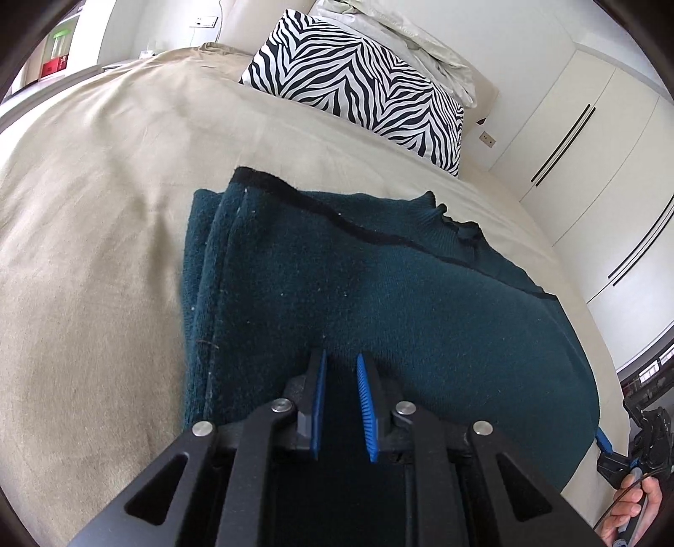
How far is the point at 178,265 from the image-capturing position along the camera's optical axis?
113 mm

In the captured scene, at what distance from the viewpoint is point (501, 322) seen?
176mm

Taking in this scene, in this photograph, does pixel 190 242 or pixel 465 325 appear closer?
pixel 190 242

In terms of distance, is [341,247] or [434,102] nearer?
[341,247]

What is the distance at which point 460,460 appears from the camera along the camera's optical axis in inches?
2.26

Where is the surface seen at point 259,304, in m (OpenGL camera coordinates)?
(-0.032, -0.006, -0.105)

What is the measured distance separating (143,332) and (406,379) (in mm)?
124

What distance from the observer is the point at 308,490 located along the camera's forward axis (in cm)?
7.4

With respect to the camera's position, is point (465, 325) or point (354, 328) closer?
point (354, 328)

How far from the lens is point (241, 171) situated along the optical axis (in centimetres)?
13.2

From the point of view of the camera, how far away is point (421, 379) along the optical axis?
124 millimetres

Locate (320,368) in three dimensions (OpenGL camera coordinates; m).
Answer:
(-0.006, -0.031, -0.098)

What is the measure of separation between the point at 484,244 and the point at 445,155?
15.89 inches

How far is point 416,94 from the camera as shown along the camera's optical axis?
1.602 ft

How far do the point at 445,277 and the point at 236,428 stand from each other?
0.521 feet

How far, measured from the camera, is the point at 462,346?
0.15 meters

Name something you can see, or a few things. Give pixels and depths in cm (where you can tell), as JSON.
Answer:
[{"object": "beige bed sheet", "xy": [92, 235]}, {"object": "dark teal knitted sweater", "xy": [379, 286], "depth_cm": 14.4}, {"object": "crumpled white pillow", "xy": [426, 46]}, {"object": "zebra-striped pillow", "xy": [362, 80], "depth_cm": 43.6}]

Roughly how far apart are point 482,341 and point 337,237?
0.396ft
